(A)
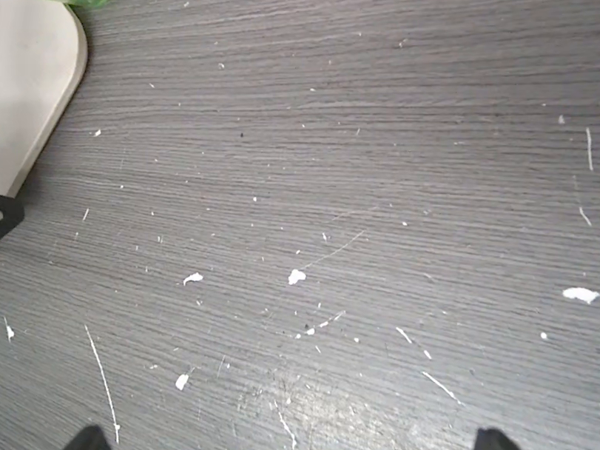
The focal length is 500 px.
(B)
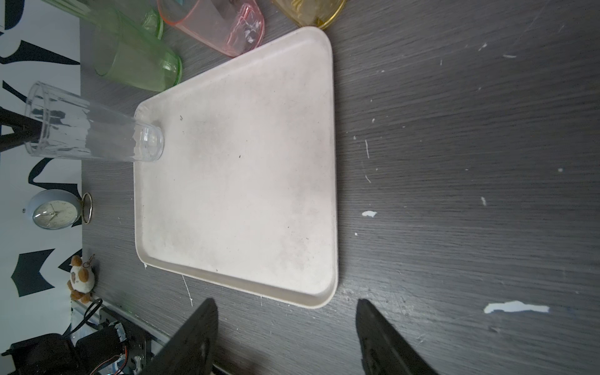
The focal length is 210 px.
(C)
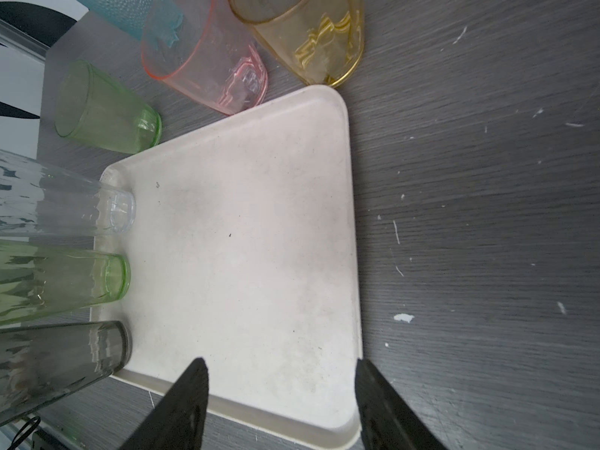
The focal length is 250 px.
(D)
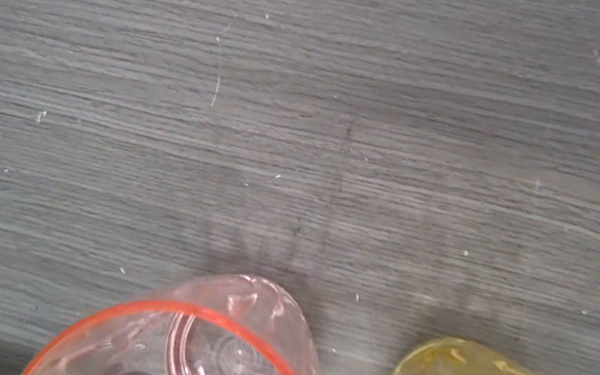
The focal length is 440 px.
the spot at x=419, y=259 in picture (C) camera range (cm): 18.2
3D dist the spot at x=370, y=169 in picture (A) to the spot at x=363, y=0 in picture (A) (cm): 8.4
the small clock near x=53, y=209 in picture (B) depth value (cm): 47.0
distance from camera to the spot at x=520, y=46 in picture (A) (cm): 21.8
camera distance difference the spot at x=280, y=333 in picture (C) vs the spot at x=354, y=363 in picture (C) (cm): 2.9
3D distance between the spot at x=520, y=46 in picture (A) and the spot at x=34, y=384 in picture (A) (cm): 40.2
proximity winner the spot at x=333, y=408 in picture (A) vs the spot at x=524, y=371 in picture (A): spot at x=524, y=371 in picture (A)
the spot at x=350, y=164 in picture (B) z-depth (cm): 20.6
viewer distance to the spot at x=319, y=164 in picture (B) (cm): 22.0
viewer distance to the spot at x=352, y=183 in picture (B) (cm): 20.6
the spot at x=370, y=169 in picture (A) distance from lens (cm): 25.4
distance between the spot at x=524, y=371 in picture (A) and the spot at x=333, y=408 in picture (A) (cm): 9.7
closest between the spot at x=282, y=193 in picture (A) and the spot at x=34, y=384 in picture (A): spot at x=282, y=193 in picture (A)
